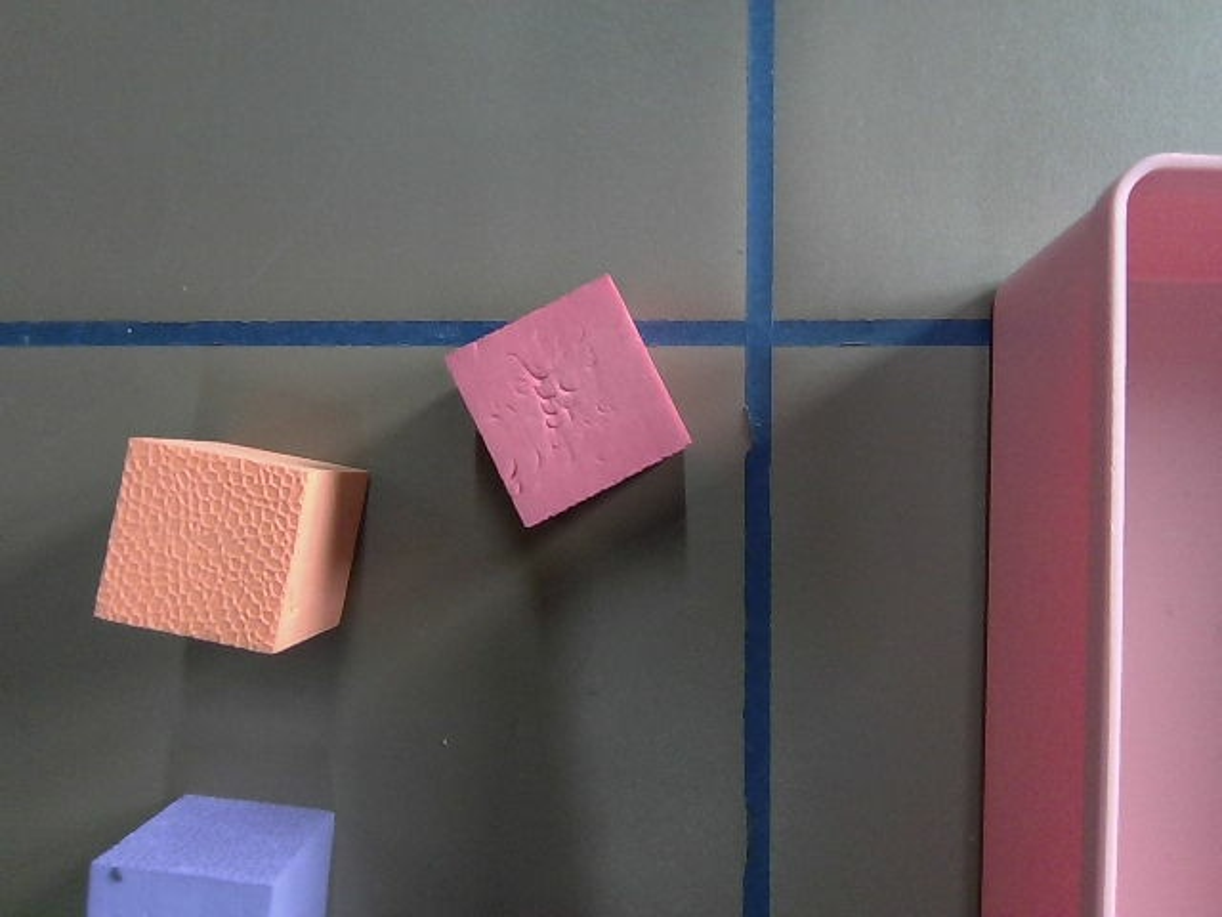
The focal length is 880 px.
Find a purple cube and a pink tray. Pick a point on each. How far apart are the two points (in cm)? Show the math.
Purple cube: at (210, 858), depth ≈ 29.5 cm
Pink tray: at (1104, 505), depth ≈ 23.7 cm
Offset in the image plane ≈ 29.3 cm
Depth offset = 29.5 − 23.7 = 5.8 cm
Total distance = √(offset in the image plane² + depth offset²) = √(29.3² + 5.8²) = 29.9 cm
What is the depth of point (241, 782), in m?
0.343
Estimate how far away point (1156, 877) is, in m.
0.328
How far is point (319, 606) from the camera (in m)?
0.315
